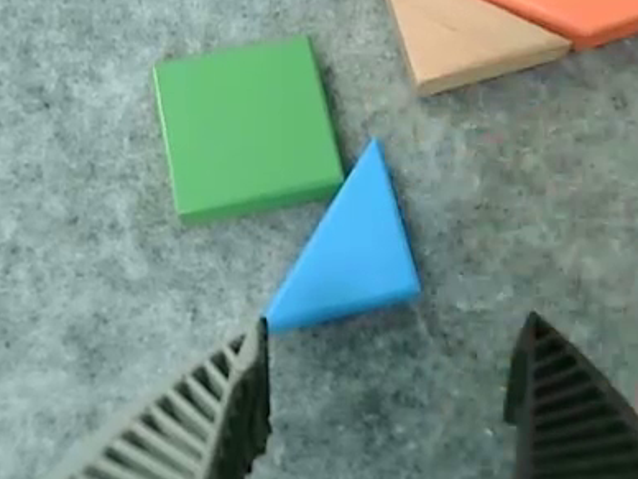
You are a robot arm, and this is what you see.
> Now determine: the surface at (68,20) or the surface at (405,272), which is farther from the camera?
the surface at (68,20)
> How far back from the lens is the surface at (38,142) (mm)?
146 mm
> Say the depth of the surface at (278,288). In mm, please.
141 mm
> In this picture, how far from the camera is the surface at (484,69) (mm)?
149 mm
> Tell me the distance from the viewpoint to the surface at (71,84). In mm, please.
149 mm
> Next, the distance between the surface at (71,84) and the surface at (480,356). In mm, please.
96 mm
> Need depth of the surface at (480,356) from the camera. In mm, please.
140 mm
